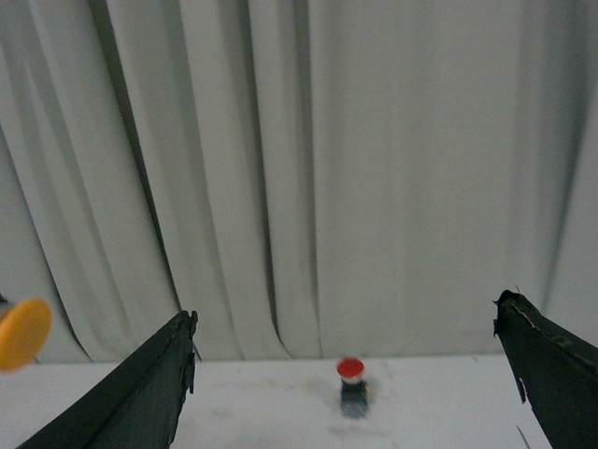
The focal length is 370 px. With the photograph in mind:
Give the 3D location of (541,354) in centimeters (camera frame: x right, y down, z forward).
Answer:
(5.4, 2.8, 8.2)

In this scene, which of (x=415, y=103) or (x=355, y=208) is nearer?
(x=415, y=103)

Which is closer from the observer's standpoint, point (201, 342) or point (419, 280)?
point (419, 280)

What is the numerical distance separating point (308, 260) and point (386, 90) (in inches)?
10.45

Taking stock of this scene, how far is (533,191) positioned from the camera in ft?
1.654

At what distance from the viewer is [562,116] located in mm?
464

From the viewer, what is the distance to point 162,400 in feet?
0.267

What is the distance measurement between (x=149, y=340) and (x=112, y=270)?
611 mm

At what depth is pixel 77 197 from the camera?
0.570 meters

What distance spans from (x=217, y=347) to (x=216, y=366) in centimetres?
3.7

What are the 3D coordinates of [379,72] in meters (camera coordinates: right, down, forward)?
(0.099, -0.195, 0.461)

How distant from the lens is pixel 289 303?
0.604m

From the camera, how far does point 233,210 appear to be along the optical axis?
1.824ft

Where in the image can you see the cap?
(22, 333)

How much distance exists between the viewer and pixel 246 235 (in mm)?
572

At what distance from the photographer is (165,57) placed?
0.479m

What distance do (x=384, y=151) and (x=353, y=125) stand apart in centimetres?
5.4

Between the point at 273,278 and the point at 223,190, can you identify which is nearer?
the point at 223,190
